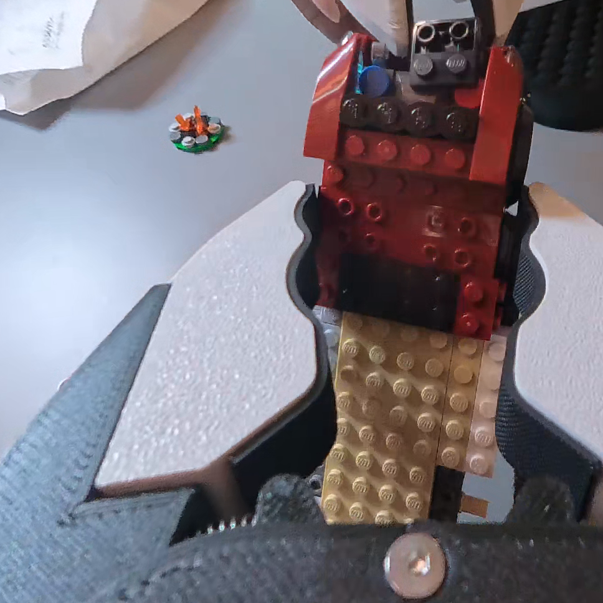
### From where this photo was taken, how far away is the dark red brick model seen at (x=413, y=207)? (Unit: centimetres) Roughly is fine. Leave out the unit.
12

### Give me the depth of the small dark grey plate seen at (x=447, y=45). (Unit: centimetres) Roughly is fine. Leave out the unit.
11

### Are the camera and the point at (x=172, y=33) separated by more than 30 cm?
Yes.

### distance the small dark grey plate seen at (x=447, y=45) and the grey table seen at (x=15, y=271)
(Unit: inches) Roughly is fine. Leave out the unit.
10

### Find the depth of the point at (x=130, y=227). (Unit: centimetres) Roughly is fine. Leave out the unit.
30

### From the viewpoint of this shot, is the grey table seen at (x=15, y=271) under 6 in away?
No.

